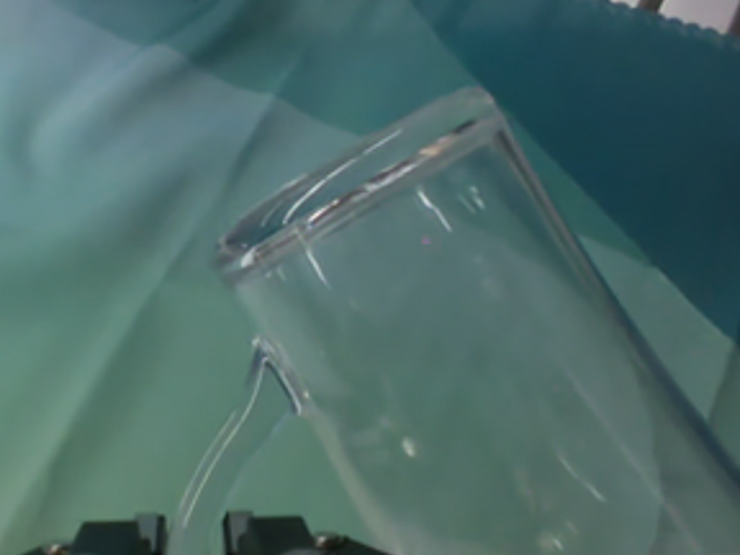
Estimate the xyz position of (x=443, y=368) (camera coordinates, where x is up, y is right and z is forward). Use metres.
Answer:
(-0.033, 0.026, 0.437)

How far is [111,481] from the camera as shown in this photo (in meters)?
0.439

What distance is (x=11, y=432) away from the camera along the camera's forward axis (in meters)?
0.453

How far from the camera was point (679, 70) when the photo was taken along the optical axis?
0.516m

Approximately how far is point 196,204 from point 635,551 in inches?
8.83

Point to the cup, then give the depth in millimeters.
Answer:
(489, 378), 435 millimeters

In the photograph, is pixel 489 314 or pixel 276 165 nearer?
pixel 489 314

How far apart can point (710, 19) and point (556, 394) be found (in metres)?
0.204

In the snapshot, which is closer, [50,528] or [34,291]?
[50,528]

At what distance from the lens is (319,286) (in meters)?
0.434

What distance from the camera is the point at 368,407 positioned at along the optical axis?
0.435 meters

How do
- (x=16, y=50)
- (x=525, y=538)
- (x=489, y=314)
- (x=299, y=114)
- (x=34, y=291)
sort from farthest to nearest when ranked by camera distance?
(x=16, y=50), (x=299, y=114), (x=34, y=291), (x=489, y=314), (x=525, y=538)

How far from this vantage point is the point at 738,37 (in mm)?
524

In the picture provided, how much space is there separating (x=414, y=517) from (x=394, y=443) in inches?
1.08

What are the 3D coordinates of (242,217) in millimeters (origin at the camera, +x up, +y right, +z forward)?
(26, -54, 493)

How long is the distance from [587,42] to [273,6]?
0.476 feet

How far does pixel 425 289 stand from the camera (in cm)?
43.9

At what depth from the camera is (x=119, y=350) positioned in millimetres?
468
